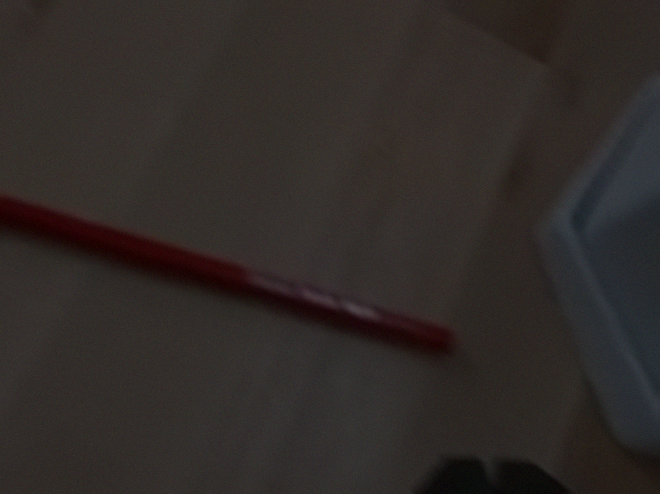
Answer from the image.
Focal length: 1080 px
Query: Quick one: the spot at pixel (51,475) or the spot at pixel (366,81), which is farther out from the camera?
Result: I'd go with the spot at pixel (366,81).
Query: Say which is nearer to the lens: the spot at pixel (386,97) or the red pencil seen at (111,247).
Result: I'd say the red pencil seen at (111,247).
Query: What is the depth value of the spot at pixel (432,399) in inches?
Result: The camera is 11.2 in from the spot at pixel (432,399).
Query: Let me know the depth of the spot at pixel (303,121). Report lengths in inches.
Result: The depth is 12.2 in.
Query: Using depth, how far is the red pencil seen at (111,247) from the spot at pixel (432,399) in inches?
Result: Close to 3.6 in.
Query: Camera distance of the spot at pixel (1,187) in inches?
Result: The spot at pixel (1,187) sits about 10.9 in away.
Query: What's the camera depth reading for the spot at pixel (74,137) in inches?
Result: I'd say 11.4 in.
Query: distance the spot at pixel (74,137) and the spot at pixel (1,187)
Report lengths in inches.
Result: Approximately 0.9 in.
